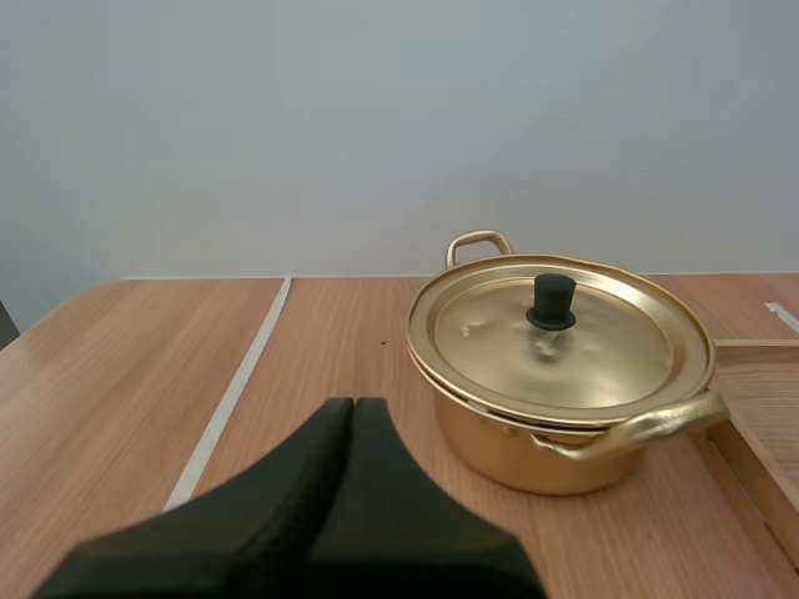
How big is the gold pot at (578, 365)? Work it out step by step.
Real span ≈ 15.6 cm
Edge pixels: (407, 330), (714, 422)
Span in the image = √((714 - 407)² + (422 - 330)²) = 320 px
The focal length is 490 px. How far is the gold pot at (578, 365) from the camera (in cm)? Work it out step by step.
Distance = focal length × real span / span in the image = 490 × 15.6 / 320 = 23.9 cm
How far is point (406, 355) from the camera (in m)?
0.384
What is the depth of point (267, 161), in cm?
44.3
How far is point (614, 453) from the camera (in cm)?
20.5
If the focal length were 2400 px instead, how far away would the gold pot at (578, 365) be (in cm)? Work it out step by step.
Distance = focal length × real span / span in the image = 2400 × 15.6 / 320 = 117.0 cm
